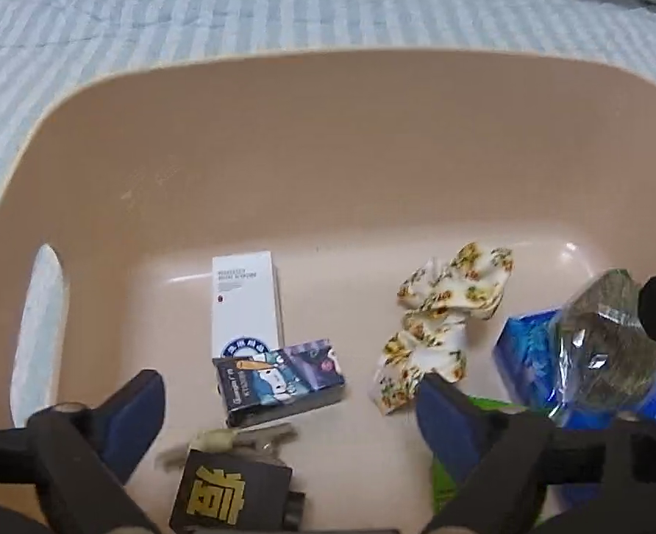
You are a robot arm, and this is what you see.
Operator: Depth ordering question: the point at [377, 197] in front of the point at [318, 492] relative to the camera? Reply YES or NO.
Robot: NO
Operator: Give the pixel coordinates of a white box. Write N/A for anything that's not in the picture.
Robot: [246, 302]
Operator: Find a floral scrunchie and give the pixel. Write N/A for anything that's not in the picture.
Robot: [439, 320]
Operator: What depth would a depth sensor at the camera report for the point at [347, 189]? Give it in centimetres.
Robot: 27.2 centimetres
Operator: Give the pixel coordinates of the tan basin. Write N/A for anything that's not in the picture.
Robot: [115, 121]
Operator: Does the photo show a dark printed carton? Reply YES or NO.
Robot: YES
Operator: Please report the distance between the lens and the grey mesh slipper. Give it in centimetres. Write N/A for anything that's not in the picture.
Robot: N/A
